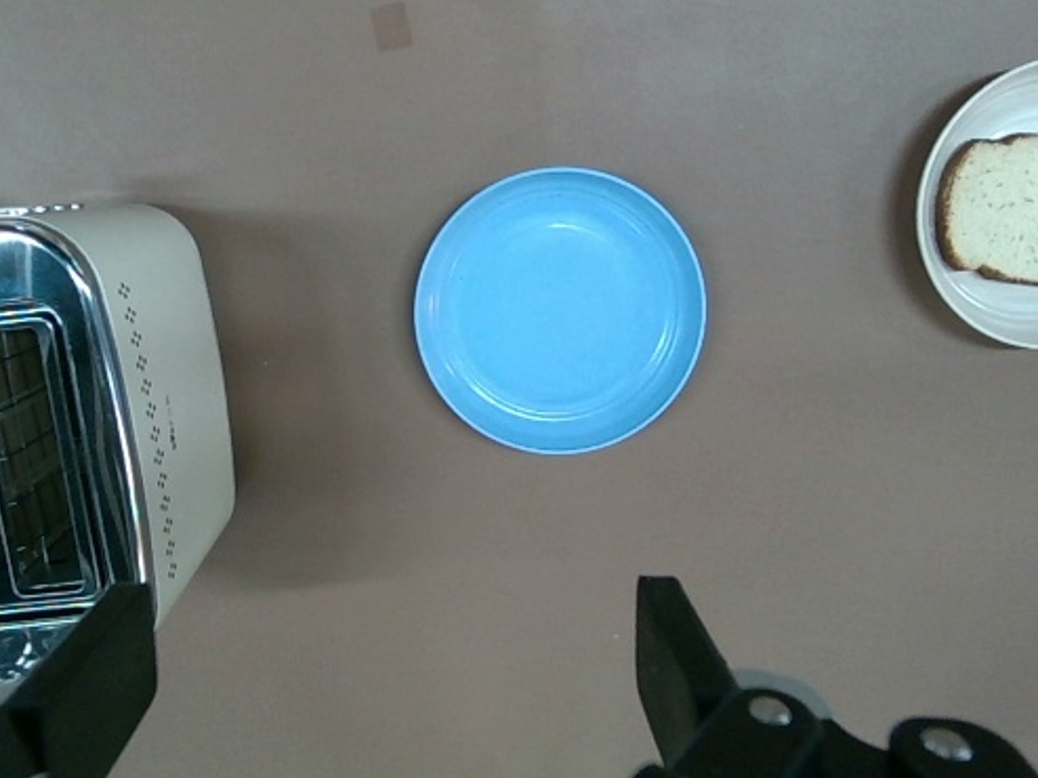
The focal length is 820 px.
### Is the strip of image to the left of the toaster wider than the strip to its right?
[A] yes [B] no
B

### Suppose a fan blew on the toaster from the side that faces the centre of the picture. Which way would it get pushed, right or left?
[A] right [B] left
B

